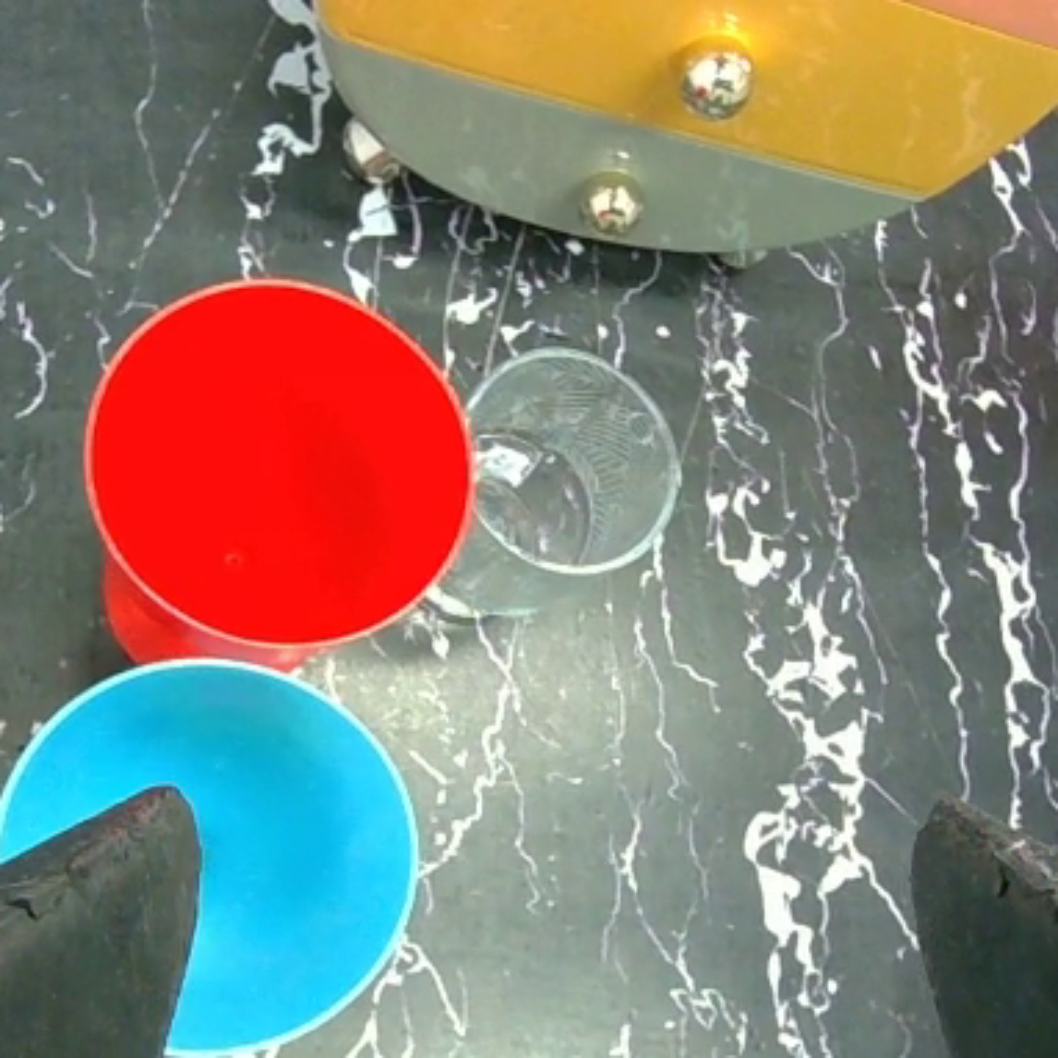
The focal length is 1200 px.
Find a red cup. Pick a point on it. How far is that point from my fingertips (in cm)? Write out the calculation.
Where the fingertips would meet: at (552, 819), depth ≈ 14.9 cm
Red cup: at (278, 436), depth ≈ 30.8 cm
Forward = object depth − fingertip depth = 30.8 − 14.9 = 15.9 cm
Right of the fingertips ≈ -7.3 cm
Down from the fingertips ≈ -8.0 cm
Distance = √(forward² + right² + down²) = √(15.9² + (-7.3)² + (-8.0)²) = 19.2 cm
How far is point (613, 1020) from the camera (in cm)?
44.5
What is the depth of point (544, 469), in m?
0.417
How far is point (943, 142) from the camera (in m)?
0.389
